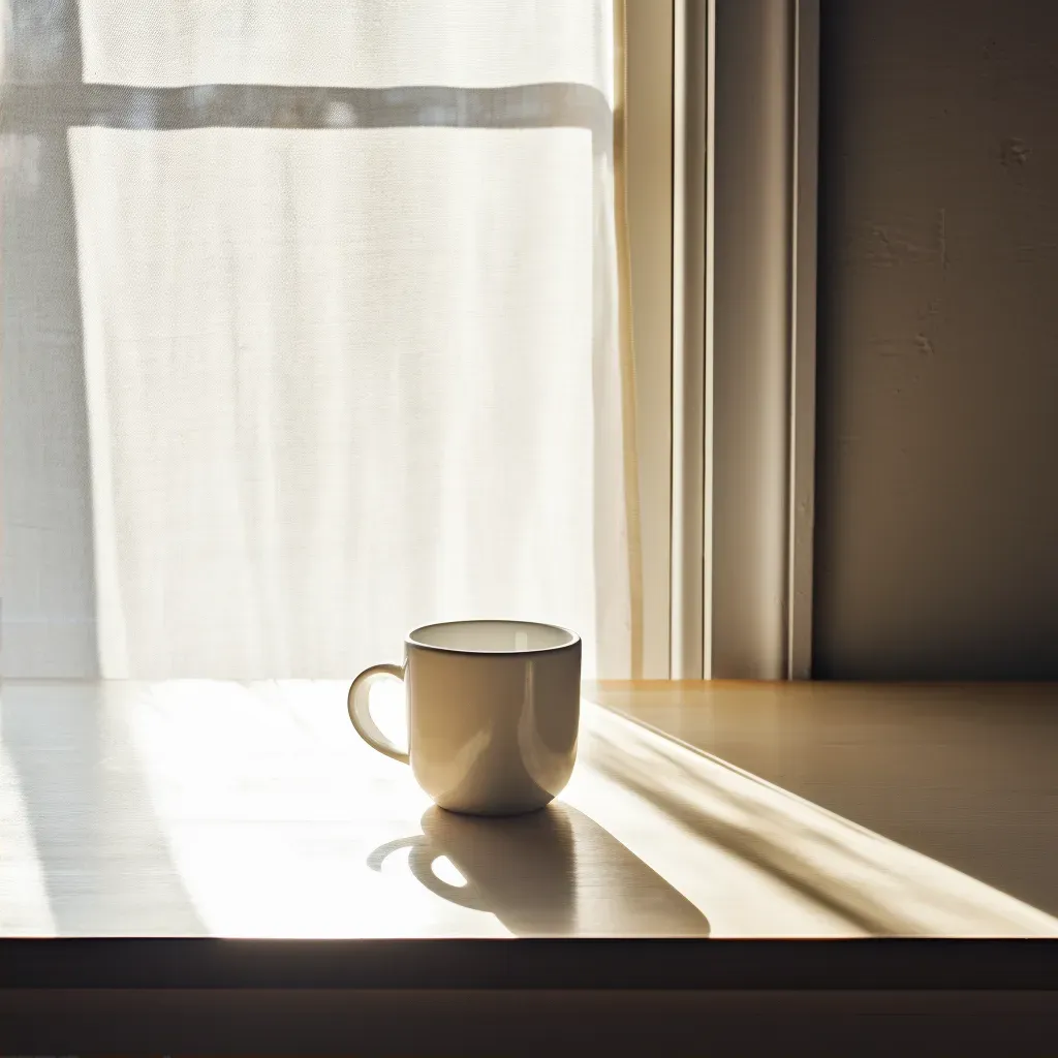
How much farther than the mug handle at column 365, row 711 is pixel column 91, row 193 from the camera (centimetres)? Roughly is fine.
approx. 29cm
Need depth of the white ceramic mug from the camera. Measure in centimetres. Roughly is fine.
approx. 80cm
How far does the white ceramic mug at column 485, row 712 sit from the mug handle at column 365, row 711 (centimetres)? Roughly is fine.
approx. 9cm
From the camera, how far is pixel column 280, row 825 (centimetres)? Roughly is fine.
approx. 82cm
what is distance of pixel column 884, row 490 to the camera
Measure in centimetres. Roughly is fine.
approx. 112cm
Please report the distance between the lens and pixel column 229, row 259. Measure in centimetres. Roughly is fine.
approx. 115cm
